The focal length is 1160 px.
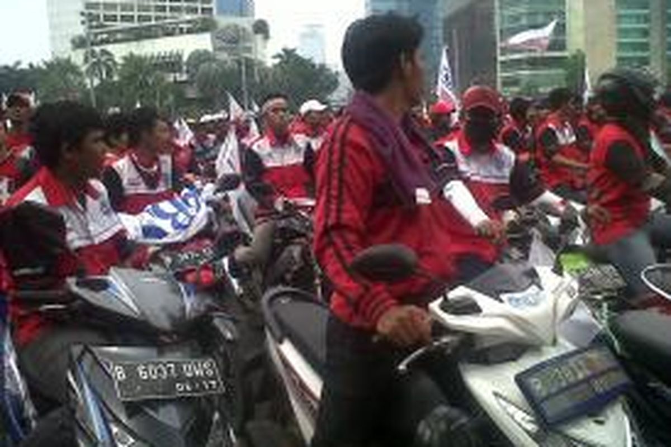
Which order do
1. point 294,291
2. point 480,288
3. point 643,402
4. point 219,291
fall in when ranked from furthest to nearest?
point 219,291 → point 294,291 → point 643,402 → point 480,288

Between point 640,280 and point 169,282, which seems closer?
point 169,282

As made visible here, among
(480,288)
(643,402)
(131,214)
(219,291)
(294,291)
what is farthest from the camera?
(131,214)

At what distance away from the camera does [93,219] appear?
16.1 ft

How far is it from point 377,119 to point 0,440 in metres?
2.03

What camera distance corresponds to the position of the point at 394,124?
3.41 meters

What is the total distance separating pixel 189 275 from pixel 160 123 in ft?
7.83

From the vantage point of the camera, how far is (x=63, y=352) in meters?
4.14

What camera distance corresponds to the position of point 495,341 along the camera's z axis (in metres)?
3.02

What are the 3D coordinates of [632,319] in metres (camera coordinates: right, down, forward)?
(0.93, 0.30, 3.64)

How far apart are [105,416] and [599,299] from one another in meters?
2.46

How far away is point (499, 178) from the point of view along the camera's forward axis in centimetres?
680

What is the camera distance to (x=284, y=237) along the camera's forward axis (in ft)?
24.6

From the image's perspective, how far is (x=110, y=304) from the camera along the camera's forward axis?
4.04 metres

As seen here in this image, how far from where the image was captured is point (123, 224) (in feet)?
17.4

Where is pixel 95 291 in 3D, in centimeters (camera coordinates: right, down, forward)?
(-85, 24, 411)

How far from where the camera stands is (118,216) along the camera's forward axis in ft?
17.6

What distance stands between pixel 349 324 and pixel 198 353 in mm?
948

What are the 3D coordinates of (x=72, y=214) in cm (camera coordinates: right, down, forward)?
(-108, -4, 477)

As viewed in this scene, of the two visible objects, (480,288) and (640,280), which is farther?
(640,280)

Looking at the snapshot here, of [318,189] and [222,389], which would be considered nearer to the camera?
[318,189]

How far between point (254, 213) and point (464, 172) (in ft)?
6.17

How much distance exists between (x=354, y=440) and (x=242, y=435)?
3.76 ft
